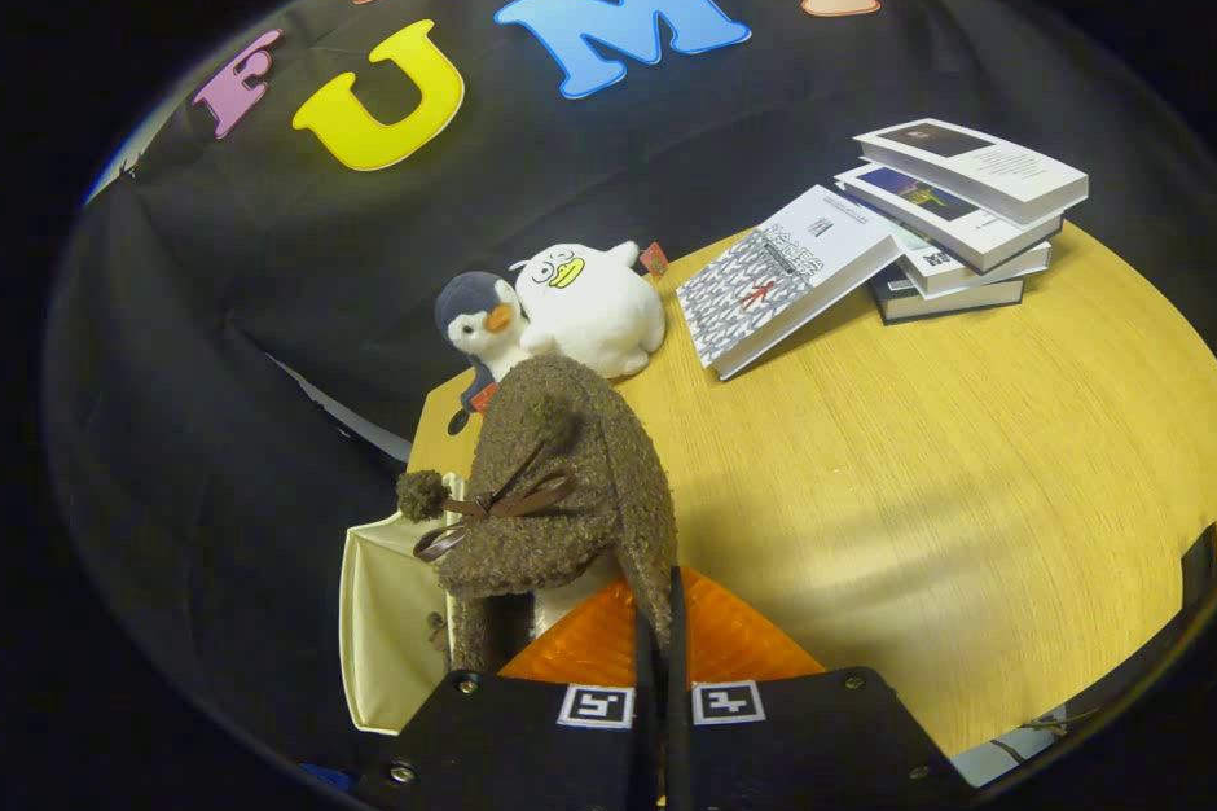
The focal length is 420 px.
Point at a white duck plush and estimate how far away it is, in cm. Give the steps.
Location: (593, 308)
Edge pixels: (528, 317), (660, 301)
Span in pixels = √((660 − 528)² + (317 − 301)²) = 133 px
True span ≈ 16.1 cm
Depth = focal length × true span ÷ span in pixels = 420 × 16.1 ÷ 133 = 50.8 cm
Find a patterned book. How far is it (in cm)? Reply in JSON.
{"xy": [824, 244], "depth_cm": 39.1}
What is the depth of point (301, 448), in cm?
72.3
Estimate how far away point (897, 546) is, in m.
0.279
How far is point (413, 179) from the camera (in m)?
0.546
